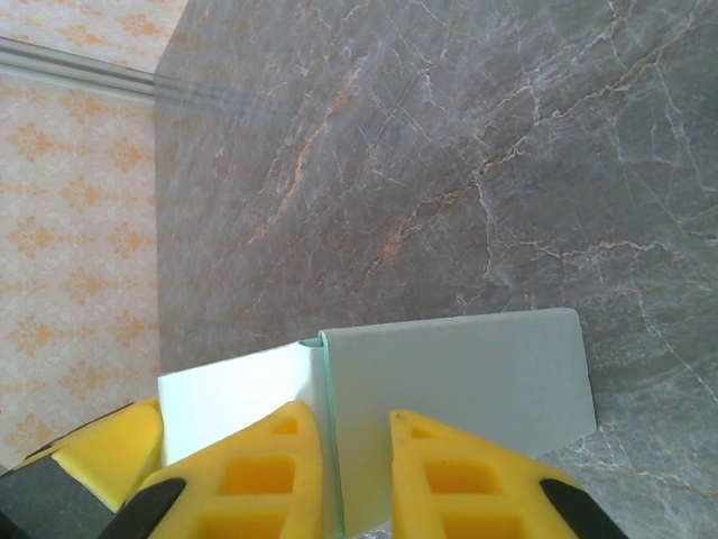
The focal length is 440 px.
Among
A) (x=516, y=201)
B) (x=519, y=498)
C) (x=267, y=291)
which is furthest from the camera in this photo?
(x=267, y=291)

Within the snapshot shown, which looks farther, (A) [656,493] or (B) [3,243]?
(B) [3,243]

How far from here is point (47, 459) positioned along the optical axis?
0.560ft

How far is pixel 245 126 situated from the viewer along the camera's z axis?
0.344 metres

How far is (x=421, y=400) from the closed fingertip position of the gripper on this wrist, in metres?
0.014

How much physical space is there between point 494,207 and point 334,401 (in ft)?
0.352

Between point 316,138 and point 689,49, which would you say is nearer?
point 689,49

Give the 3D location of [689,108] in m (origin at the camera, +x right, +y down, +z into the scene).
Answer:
(0.085, -0.041, 0.114)

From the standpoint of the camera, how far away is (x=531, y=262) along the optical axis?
0.152 m

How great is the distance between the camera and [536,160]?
0.149 meters

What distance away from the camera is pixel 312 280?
0.269 m

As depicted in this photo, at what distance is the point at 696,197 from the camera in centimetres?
11.3

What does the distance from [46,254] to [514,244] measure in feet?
2.357

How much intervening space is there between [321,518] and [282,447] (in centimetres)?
1.6

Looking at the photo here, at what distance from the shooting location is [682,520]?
118mm

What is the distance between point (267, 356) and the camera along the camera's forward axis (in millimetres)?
102

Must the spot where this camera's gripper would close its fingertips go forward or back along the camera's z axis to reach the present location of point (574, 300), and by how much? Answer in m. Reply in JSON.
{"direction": "forward", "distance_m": 0.047}

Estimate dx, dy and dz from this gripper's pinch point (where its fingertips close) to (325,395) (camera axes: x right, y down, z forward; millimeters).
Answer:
(-8, -10, -7)

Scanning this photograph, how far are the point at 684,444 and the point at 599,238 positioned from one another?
60 mm

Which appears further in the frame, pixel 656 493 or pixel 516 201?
pixel 516 201

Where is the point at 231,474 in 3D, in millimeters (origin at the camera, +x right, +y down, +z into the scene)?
(-21, 33, 69)

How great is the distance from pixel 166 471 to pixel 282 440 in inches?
0.72

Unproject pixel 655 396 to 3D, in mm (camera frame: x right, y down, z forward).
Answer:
(82, 37, 122)

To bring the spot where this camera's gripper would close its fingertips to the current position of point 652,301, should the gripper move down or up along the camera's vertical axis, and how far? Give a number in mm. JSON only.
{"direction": "up", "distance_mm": 25}

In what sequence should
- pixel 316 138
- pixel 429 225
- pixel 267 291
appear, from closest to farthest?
pixel 429 225
pixel 316 138
pixel 267 291

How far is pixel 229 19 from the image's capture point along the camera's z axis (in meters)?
0.364
